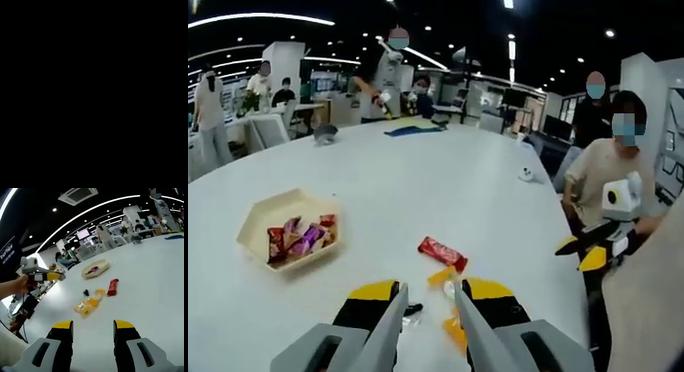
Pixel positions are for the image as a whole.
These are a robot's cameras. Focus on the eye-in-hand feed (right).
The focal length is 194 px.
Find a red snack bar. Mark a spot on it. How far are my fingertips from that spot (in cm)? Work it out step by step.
Where the fingertips would meet: pixel (423, 264), depth ≈ 12.4 cm
Red snack bar: pixel (443, 253), depth ≈ 30.1 cm
Ahead = object depth - fingertip depth = 30.1 - 12.4 = 17.7 cm
Right of the fingertips ≈ 3.0 cm
Down from the fingertips ≈ 5.2 cm
Total distance = √(ahead² + right² + down²) = √(17.7² + 3.0² + 5.2²) = 18.7 cm
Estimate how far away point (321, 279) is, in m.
0.227
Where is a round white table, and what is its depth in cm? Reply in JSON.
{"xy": [431, 175], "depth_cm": 60.4}
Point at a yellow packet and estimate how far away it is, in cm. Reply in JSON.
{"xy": [452, 328], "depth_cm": 18.9}
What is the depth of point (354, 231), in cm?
33.5
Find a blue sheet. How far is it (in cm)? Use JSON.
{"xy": [412, 129], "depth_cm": 112.9}
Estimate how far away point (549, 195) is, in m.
0.601
